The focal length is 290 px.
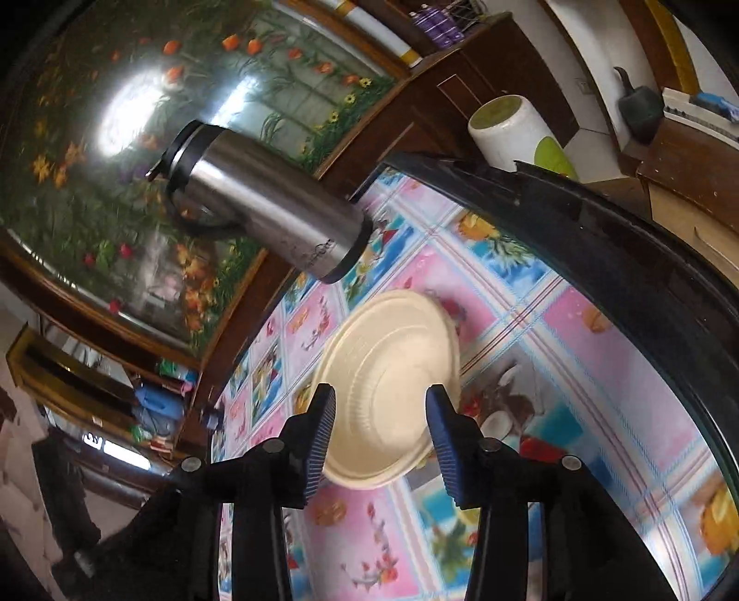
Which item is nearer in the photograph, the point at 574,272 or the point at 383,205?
the point at 574,272

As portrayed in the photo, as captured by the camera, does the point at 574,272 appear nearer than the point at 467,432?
No

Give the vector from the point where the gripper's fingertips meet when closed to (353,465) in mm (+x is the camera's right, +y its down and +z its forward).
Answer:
(-18, 68, 53)

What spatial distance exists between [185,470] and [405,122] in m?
1.254

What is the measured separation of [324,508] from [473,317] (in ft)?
0.737

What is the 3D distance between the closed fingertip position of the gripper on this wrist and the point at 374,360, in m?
0.125

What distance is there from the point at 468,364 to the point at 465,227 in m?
0.134

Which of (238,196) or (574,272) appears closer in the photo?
(574,272)

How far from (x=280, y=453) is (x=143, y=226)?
55.75 inches

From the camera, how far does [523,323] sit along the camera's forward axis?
0.560ft

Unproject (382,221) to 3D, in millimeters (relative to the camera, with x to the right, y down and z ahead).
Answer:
(7, -135, 383)

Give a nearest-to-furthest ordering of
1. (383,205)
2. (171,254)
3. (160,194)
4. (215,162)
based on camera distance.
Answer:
(215,162) → (383,205) → (160,194) → (171,254)

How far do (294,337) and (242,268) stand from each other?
0.957 m

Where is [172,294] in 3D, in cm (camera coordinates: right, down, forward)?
(-103.9, -12.1, 116.7)

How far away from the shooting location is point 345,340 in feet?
0.812

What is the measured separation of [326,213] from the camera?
0.347 meters

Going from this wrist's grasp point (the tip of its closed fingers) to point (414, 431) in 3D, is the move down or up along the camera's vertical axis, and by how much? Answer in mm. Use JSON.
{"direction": "down", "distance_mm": 48}

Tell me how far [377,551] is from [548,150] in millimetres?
1092

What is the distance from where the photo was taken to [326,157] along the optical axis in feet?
3.363

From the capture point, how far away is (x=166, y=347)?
4.184 feet

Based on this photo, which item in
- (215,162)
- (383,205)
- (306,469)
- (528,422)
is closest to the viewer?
(306,469)

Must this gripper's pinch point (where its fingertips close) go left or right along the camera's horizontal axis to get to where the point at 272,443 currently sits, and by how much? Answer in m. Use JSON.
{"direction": "left", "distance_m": 0.035}

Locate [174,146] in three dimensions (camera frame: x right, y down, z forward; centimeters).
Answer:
(-24.6, -20.9, 23.2)

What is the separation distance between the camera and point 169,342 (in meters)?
1.300

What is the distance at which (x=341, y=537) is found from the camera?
7.80 inches

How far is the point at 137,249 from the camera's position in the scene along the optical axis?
38.34 inches

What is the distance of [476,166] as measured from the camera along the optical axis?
28.2 centimetres
